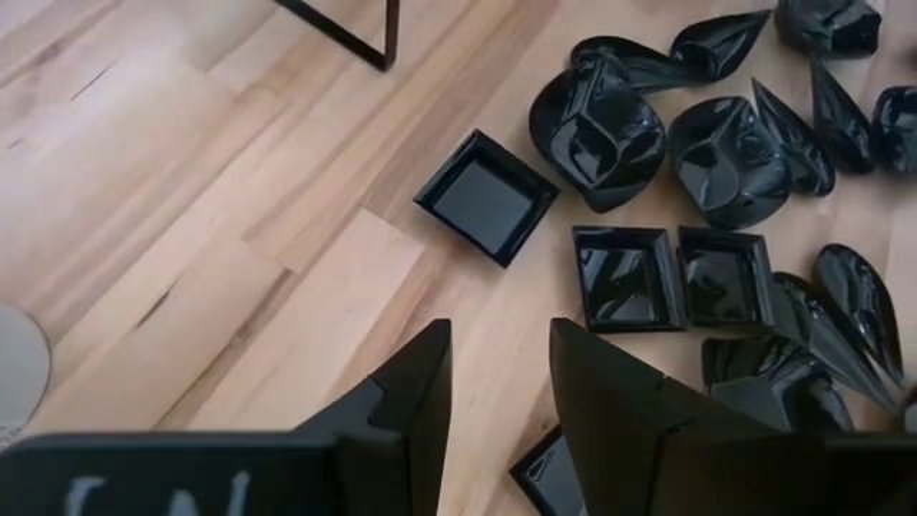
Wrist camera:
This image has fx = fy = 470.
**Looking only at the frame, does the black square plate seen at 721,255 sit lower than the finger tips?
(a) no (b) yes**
a

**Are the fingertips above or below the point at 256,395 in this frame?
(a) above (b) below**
a

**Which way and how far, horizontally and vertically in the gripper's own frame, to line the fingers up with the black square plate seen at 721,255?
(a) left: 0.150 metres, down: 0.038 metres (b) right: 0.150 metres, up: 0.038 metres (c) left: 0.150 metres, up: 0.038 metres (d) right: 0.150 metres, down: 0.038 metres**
d

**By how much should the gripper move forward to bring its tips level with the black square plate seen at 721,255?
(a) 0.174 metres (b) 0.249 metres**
a

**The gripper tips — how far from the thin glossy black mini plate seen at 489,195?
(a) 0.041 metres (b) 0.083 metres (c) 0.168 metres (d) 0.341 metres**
c

